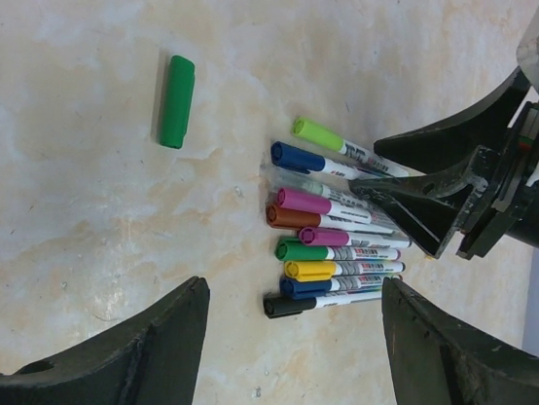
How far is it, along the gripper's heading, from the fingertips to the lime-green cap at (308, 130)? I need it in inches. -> 5.5 in
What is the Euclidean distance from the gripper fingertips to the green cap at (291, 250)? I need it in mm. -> 113 mm
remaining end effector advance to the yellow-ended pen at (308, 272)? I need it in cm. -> 7.6 cm
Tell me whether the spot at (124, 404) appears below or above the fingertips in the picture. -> below
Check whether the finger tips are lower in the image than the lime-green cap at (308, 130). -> yes
